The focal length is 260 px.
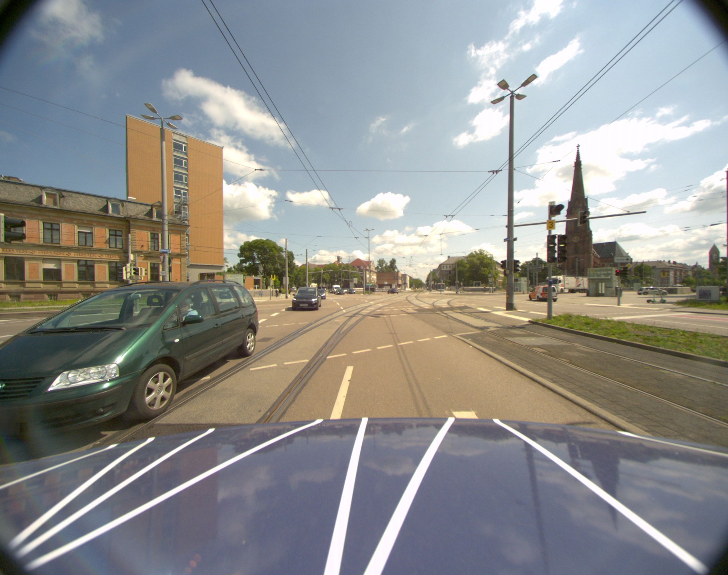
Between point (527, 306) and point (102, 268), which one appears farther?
point (102, 268)

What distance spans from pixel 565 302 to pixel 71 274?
58.0 m

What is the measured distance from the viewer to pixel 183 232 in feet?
122

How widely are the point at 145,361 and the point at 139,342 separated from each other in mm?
284

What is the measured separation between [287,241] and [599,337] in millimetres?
43400

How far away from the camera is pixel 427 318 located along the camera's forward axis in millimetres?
13970

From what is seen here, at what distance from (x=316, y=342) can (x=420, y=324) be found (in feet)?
18.7

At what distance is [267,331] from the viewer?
1028 cm

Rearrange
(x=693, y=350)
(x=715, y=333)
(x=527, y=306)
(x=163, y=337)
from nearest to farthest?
(x=163, y=337)
(x=693, y=350)
(x=715, y=333)
(x=527, y=306)

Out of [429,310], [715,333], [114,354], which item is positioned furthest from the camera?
[429,310]

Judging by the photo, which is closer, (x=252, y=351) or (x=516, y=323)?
(x=252, y=351)

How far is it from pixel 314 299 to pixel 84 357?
14672mm

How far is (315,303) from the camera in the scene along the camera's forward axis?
57.1 feet

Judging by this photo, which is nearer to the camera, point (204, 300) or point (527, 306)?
point (204, 300)

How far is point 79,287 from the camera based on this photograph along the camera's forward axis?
101 ft

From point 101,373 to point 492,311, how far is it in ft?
62.0

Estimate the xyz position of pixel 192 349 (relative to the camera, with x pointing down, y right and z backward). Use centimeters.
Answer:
(89, -261, -385)

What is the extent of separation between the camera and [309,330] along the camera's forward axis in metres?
10.4

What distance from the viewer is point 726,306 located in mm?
19006

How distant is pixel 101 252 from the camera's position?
32.1 meters

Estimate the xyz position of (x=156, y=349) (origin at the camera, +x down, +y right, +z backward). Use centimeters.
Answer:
(74, -263, -323)

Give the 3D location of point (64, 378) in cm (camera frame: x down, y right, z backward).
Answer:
(88, -302, -256)

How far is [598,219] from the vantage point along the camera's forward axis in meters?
15.8
